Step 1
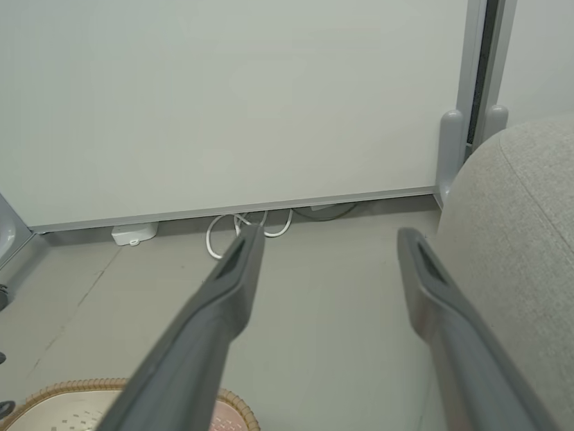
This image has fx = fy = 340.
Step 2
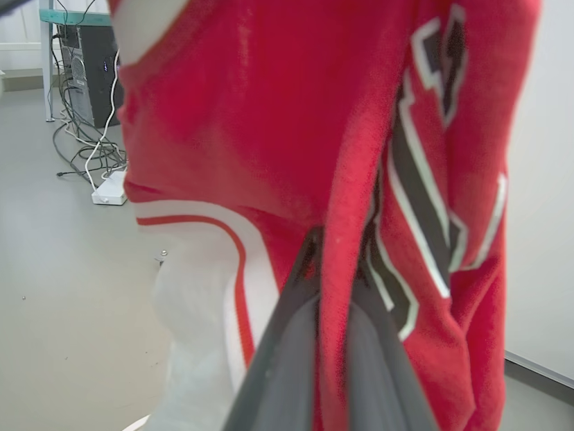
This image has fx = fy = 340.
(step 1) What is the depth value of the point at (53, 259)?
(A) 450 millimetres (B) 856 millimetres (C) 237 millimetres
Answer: B
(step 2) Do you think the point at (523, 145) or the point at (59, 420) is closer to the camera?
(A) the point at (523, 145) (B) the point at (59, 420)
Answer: A
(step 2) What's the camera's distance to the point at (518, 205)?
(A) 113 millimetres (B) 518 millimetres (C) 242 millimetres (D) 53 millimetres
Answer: B
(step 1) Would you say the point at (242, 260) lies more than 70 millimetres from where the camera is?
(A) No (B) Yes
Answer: B
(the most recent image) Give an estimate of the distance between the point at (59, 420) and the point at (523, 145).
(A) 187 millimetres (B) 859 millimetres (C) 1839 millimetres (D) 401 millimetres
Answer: B
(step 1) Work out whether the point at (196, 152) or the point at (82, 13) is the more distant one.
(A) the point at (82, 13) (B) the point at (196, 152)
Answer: B
